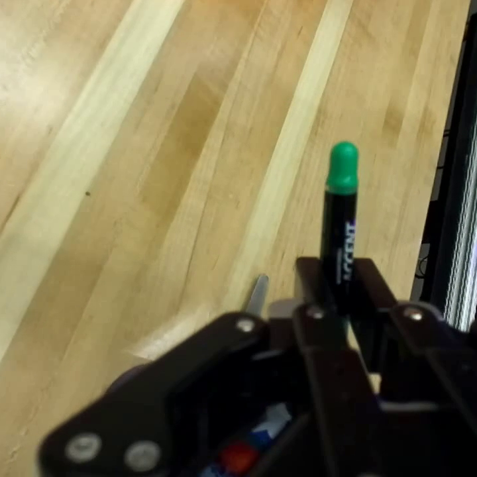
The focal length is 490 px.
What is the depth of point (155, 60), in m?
0.293
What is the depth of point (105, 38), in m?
0.272
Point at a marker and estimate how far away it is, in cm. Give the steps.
Location: (342, 179)
Opposite edges: (334, 293), (344, 142)
Size in the image = √((344 - 334)² + (293 - 142)²) = 151 px
True size ≈ 4.6 cm
Depth = focal length × true size / size in the image = 490 × 4.6 / 151 = 14.9 cm
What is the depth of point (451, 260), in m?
0.632
